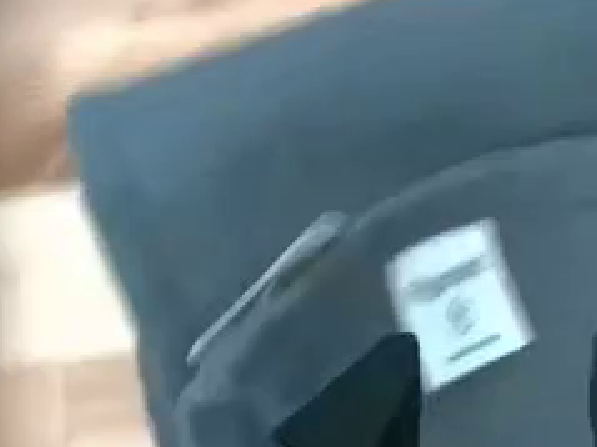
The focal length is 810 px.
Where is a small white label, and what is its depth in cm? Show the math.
Pixel: (453, 298)
Edges: (433, 235), (481, 367)
Size in the image = √((481 − 433)² + (367 − 235)²) = 140 px
Real size ≈ 3.2 cm
Depth = focal length × real size / size in the image = 810 × 3.2 / 140 = 18.5 cm
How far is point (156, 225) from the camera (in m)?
0.20
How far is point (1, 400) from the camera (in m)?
0.20
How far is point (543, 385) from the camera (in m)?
0.19
